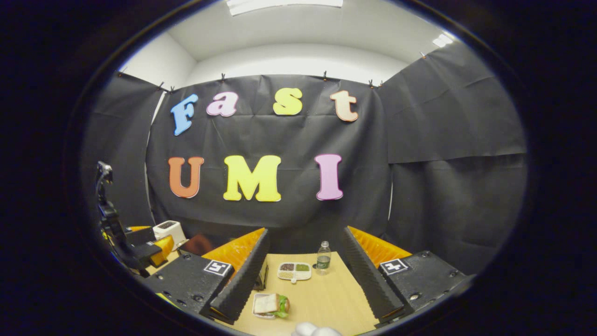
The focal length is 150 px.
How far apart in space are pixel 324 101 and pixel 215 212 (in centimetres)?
107.8

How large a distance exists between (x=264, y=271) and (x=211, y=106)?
1.160 metres

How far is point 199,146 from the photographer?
32.20 inches

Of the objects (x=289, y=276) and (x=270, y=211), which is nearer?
(x=289, y=276)

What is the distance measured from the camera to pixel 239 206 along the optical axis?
0.832m

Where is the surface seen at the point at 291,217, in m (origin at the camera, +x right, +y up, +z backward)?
(-0.052, -0.300, -0.836)

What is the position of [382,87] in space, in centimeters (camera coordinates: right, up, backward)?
(59.8, 69.2, -81.1)

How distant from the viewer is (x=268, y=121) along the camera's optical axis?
34.18 inches

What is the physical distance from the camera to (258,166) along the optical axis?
860 millimetres

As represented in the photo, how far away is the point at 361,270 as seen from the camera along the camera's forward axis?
7.8 cm

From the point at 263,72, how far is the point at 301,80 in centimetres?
30.3

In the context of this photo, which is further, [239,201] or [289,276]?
[239,201]

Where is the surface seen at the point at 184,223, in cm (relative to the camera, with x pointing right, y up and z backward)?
(-71.8, -36.8, -67.5)

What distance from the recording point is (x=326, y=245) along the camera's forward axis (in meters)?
0.555

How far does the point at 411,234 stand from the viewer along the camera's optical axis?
584 mm

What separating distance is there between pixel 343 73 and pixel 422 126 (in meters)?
0.762

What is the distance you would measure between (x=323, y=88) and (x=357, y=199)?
87.5cm

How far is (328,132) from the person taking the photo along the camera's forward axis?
87.0 cm

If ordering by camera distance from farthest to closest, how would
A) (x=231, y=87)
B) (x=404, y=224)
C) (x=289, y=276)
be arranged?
1. (x=231, y=87)
2. (x=404, y=224)
3. (x=289, y=276)

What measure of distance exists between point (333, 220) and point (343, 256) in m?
0.331

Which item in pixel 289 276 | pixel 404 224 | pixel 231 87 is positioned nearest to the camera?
pixel 289 276

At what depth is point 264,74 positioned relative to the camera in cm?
87.7
